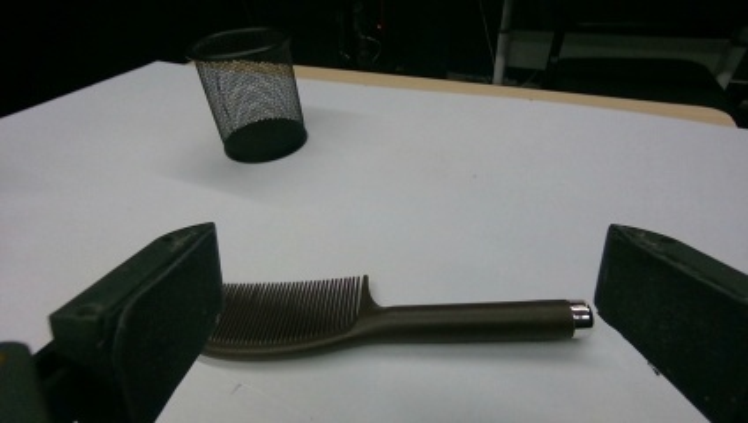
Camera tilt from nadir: 51°
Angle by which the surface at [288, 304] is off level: 7°
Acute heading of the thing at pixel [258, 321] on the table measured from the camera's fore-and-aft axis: 85°
